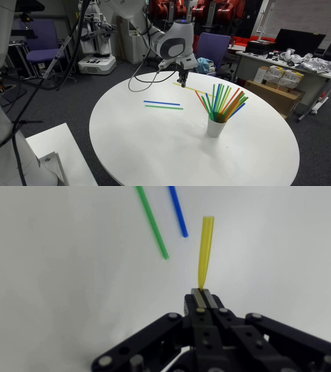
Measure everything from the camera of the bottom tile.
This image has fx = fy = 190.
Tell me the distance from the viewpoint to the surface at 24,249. Approx. 10.4 inches
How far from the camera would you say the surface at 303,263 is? Approx. 17.3 inches
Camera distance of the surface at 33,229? Approx. 10.2 inches
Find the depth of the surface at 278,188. Approx. 13.7 inches
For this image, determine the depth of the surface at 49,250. Approx. 10.8 inches
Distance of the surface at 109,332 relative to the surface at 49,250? Approx. 6.7 inches
